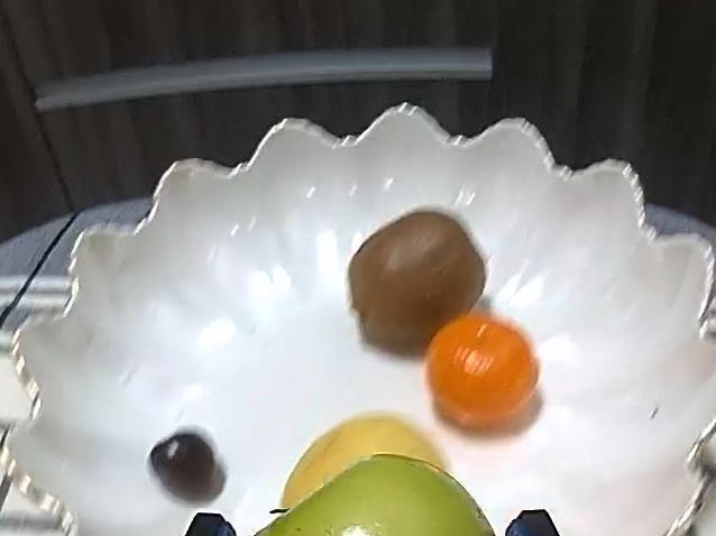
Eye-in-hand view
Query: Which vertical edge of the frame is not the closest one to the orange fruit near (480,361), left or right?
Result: left
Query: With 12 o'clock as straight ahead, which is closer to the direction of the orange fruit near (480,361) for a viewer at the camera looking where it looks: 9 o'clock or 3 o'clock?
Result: 3 o'clock
